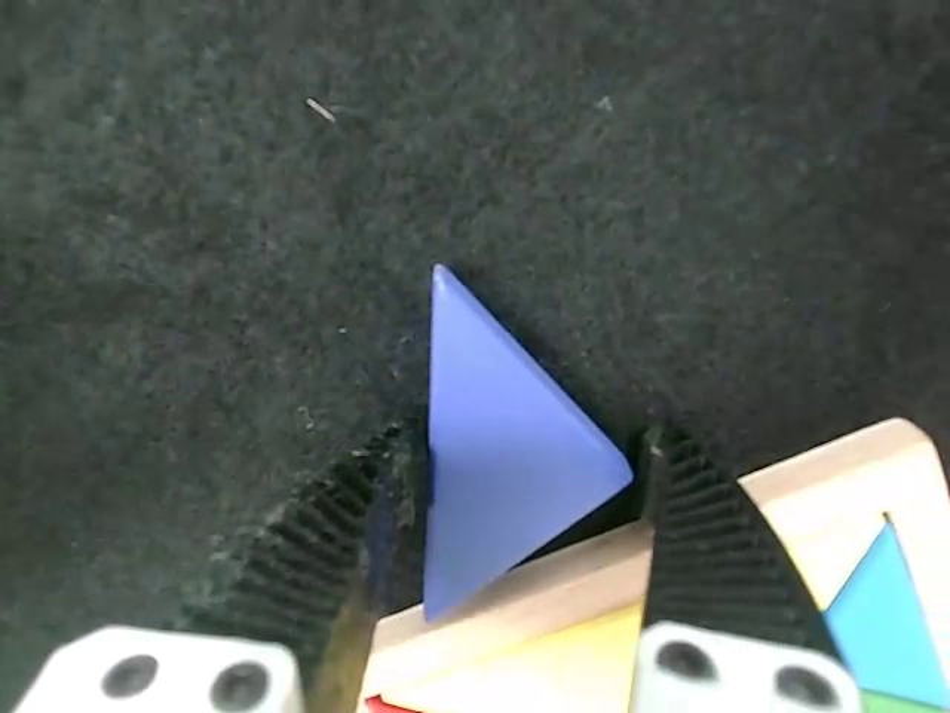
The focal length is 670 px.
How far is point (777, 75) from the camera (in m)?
0.104
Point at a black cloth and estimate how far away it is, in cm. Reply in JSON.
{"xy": [690, 193], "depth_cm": 11.1}
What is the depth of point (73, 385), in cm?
12.4
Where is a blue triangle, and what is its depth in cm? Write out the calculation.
Pixel: (523, 464)
Endpoints: (429, 442), (614, 447)
Apparent size = √((614 − 429)² + (447 − 442)²) = 185 px
Physical size ≈ 3.2 cm
Depth = focal length × physical size / apparent size = 670 × 3.2 / 185 = 11.6 cm
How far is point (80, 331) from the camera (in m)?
0.120
